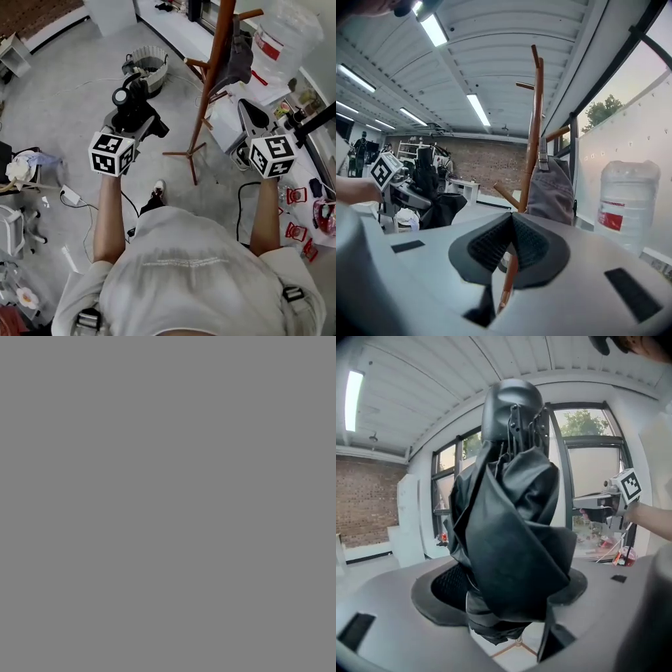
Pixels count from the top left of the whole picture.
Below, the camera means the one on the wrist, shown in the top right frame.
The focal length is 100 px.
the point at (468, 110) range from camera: 262.6 cm
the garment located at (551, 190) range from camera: 17.1 cm
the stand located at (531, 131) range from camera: 24.6 cm
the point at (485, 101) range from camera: 217.6 cm
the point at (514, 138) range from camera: 351.1 cm
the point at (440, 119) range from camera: 325.9 cm
